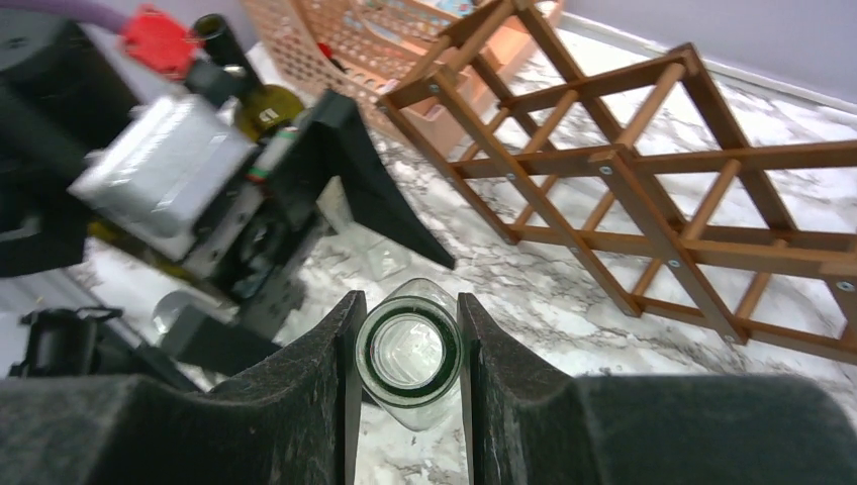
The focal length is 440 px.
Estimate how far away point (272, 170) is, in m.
0.192
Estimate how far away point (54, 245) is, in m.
0.222
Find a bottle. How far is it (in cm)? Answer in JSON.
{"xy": [408, 348], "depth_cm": 12.2}
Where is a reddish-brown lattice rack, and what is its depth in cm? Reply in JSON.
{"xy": [780, 250], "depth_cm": 28.6}
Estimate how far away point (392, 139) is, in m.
0.627
